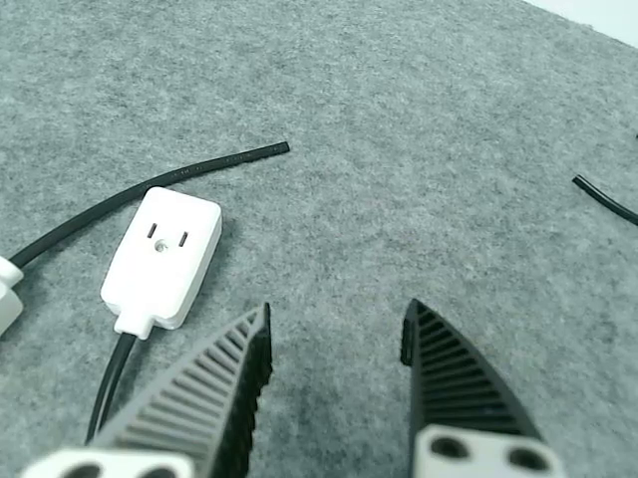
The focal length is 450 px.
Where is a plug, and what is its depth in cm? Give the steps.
Location: (162, 256)
Opposite edges: (131, 334), (187, 195)
Size in pixels = sqrt((187 - 131)^2 + (334 - 195)^2) = 150 px
Actual size ≈ 5.4 cm
Distance from the camera = focal length * actual size / size in pixels = 450 * 5.4 / 150 = 16.2 cm
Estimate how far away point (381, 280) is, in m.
0.192
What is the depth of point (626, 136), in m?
0.274
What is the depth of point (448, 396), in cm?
8.8
